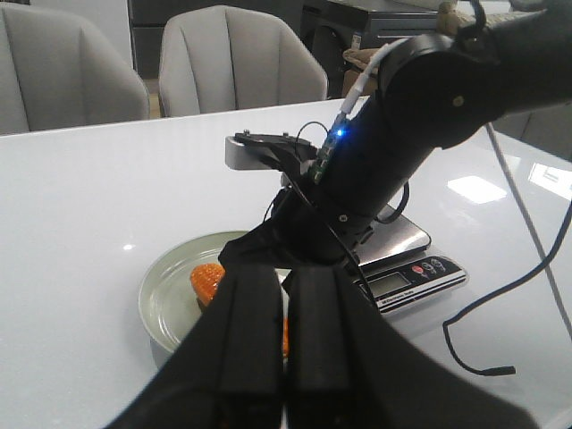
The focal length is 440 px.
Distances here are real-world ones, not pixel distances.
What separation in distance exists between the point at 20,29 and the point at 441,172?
95.9 centimetres

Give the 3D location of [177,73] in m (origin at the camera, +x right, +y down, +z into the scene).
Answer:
(-0.279, -0.309, 1.123)

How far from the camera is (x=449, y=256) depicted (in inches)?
22.09

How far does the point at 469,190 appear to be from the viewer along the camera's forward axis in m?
0.722

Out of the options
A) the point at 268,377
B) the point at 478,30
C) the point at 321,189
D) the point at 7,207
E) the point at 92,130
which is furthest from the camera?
the point at 92,130

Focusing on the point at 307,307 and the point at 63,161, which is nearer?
the point at 307,307

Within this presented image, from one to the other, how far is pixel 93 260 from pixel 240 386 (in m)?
0.487

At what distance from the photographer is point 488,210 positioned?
0.672 metres

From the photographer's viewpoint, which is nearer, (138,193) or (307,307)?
(307,307)

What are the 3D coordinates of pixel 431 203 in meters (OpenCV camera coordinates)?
(0.223, 0.013, 0.679)

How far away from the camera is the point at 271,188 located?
26.92 inches

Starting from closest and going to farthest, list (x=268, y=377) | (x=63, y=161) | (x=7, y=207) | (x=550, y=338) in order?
(x=268, y=377) < (x=550, y=338) < (x=7, y=207) < (x=63, y=161)

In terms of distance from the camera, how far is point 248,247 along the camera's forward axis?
33.6 cm

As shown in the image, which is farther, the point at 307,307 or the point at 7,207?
the point at 7,207

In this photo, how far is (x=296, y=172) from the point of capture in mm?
331

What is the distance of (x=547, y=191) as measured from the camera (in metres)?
0.739

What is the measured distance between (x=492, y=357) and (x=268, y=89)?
3.322 feet

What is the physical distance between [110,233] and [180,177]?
0.551 ft

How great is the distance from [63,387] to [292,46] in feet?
3.538

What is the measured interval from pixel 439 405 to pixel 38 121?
3.854 feet

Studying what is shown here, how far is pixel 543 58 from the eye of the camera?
0.815ft

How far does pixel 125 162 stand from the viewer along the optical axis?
72.5 cm

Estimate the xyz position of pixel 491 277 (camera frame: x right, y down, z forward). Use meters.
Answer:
(0.246, 0.100, 0.531)
